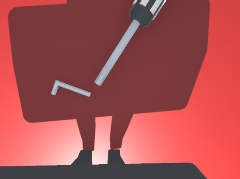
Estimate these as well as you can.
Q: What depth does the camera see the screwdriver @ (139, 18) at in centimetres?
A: The depth is 13.2 cm.
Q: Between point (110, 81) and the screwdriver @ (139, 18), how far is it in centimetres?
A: My estimate is 6.1 cm.
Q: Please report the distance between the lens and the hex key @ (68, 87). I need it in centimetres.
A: It's roughly 14.9 cm from the lens.
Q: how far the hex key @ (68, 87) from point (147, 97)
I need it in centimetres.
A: 7.7 cm
